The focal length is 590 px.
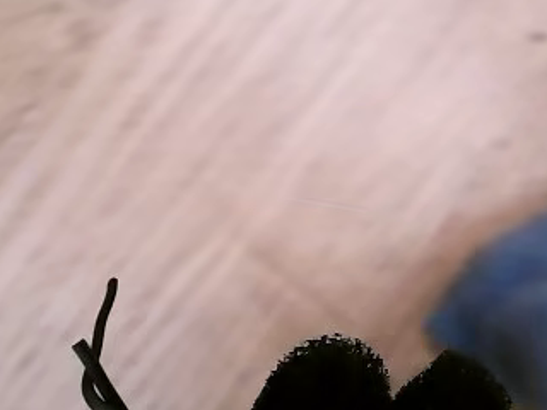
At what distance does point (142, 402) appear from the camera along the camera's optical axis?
9.3 centimetres

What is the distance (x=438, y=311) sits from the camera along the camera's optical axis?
0.313ft

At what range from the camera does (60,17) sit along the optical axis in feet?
0.347

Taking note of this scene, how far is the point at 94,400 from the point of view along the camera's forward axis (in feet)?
0.304

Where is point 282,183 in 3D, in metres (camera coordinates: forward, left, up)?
(0.096, -0.002, 0.003)

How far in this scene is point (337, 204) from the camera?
97 millimetres

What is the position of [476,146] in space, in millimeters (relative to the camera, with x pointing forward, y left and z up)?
(120, -43, 12)

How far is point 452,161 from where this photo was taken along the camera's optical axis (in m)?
0.121

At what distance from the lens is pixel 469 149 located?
120mm

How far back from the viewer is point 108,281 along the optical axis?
9.9 cm

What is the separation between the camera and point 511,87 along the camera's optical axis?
118mm

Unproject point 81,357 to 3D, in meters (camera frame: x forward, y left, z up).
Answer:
(0.093, 0.027, -0.022)
